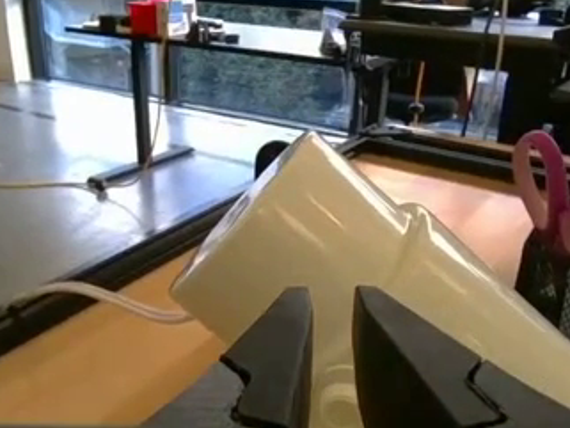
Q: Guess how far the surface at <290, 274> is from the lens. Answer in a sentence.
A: The camera is 0.20 metres from the surface at <290, 274>.
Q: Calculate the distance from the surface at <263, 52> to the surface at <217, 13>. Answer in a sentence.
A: It's about 2.12 metres.
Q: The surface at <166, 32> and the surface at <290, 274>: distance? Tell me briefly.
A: Estimated: 2.40 metres.
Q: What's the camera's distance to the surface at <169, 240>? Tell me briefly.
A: Maybe 0.51 metres.
